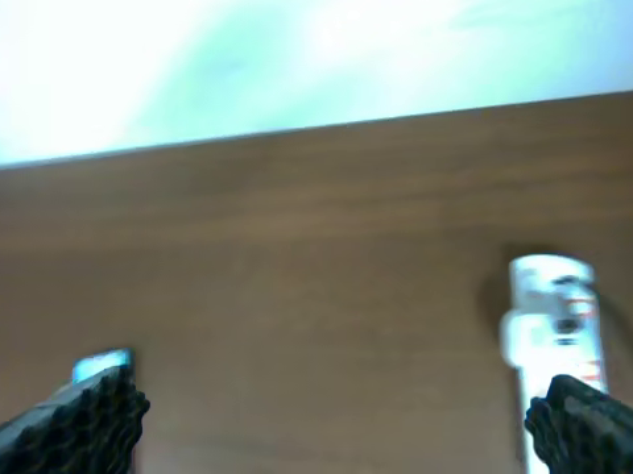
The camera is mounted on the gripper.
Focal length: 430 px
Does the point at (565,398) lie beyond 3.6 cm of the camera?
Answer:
Yes.
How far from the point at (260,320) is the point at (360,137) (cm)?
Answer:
Estimated: 25.3 cm.
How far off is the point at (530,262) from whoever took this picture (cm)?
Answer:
Maybe 40.0 cm.
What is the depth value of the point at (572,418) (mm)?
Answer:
About 80 mm.
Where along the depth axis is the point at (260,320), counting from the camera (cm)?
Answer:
Depth: 49.1 cm.
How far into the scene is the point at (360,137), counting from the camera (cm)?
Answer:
It's 53.4 cm away.
